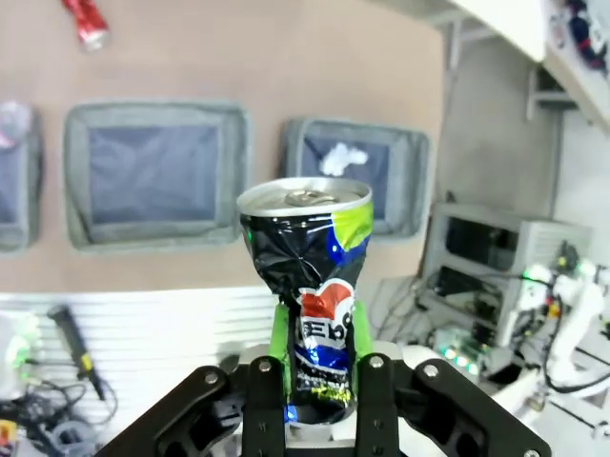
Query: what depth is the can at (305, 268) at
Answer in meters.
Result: 0.114
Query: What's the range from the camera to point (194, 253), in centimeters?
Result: 59.9
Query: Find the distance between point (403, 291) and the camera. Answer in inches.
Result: 81.0
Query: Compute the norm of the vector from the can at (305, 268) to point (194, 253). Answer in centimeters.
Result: 52.2
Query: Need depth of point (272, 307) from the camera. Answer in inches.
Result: 33.8
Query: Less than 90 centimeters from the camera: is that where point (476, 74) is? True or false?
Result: False.
